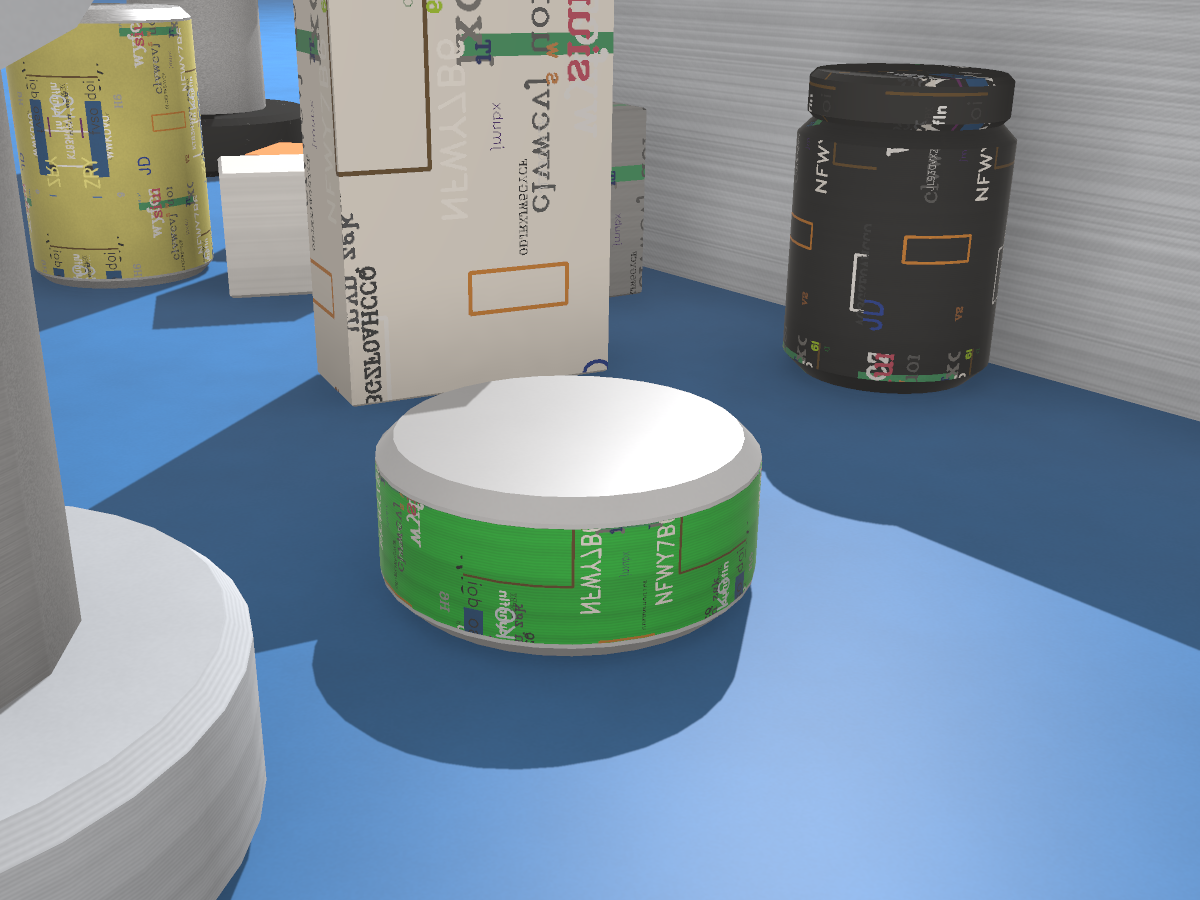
Q: Report the depth value at the can at [114, 150]. [centimeters]
A: 51.5
Q: From where this photo was taken, how far away is the cube at [265, 225]? [centimeters]
A: 51.7
Q: Need depth of the jar at [898, 225] from the camera. [centimeters]
A: 39.7
Q: I want the depth gap: how far behind pixel [900, 159] is pixel [128, 13]? [centimeters]
A: 11.4
Q: is pixel [1189, 298] closer than 80cm to the camera
A: yes
